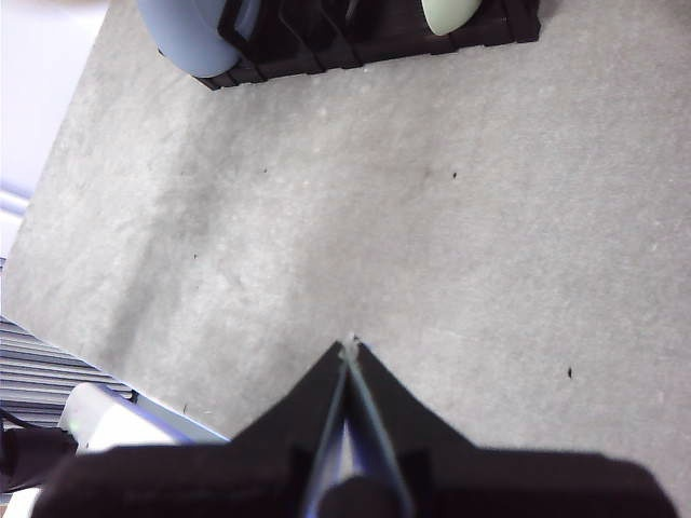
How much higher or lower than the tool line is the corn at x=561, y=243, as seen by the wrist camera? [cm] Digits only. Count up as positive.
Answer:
not visible
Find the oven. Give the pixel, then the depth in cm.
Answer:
oven not found
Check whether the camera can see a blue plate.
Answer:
yes
